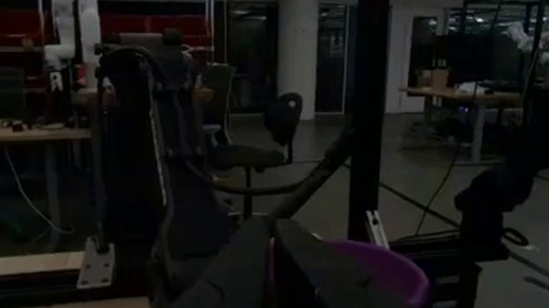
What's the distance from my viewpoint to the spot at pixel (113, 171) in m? 0.57 meters
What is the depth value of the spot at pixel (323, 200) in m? 3.71 meters
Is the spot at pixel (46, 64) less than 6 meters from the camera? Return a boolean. true
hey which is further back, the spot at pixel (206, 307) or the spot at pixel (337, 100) the spot at pixel (337, 100)
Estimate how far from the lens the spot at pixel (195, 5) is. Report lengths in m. 5.00 meters
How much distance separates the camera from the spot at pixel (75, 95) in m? 2.56 meters
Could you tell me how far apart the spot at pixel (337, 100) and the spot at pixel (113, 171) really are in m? 5.07 meters
